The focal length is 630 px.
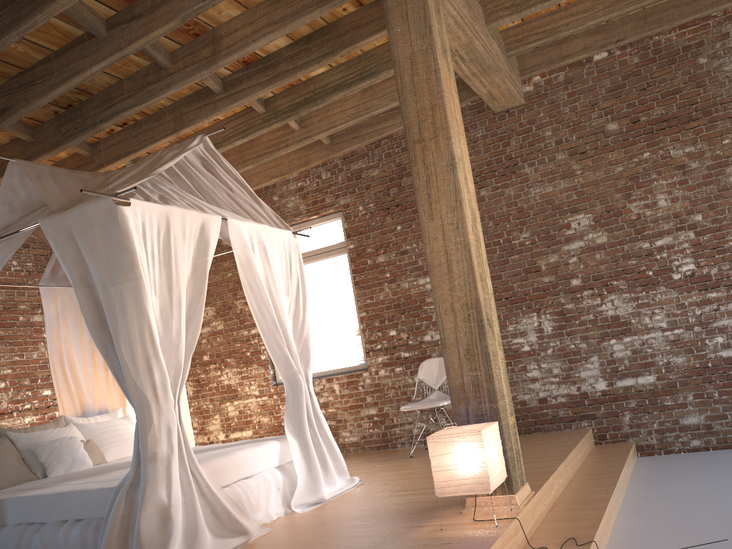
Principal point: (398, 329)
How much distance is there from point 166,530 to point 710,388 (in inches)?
177

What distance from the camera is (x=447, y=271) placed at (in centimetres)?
366

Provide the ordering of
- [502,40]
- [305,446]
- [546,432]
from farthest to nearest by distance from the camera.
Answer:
[546,432] > [502,40] > [305,446]

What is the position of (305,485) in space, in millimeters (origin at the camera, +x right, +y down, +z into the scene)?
(-658, 1132, 4554)

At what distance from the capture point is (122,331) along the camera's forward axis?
3543mm

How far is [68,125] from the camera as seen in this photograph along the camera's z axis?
5.28 m

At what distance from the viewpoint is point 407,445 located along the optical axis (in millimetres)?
6679

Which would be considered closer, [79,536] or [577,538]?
[577,538]

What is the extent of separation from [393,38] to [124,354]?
2420mm

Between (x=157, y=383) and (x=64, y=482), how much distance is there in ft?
4.37

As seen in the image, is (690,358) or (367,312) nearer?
(690,358)

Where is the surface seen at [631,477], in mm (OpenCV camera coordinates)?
(1870, 1180, 5023)

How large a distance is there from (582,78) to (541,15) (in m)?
0.78

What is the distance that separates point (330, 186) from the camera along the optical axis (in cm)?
700

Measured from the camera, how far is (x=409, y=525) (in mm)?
3523

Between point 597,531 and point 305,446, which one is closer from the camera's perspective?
point 597,531

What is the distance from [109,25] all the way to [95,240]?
1695 mm

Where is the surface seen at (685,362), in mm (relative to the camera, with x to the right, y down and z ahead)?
(2537, 297, 5542)

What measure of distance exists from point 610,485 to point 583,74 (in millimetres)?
3760

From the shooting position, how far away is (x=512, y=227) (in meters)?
6.16

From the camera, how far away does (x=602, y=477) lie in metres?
4.57

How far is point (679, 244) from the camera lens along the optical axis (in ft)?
18.2

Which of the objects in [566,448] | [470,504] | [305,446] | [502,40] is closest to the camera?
[470,504]
